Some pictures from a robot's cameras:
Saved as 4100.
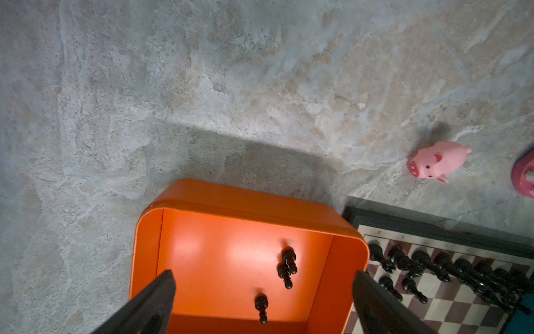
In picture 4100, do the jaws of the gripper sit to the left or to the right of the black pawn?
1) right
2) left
2) left
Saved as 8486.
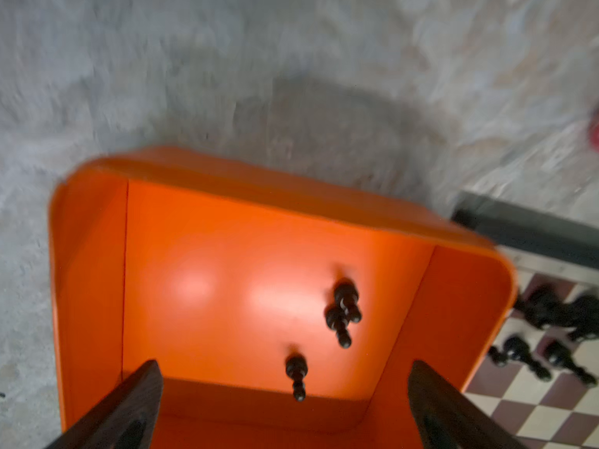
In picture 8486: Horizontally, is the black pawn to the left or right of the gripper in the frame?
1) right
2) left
1) right
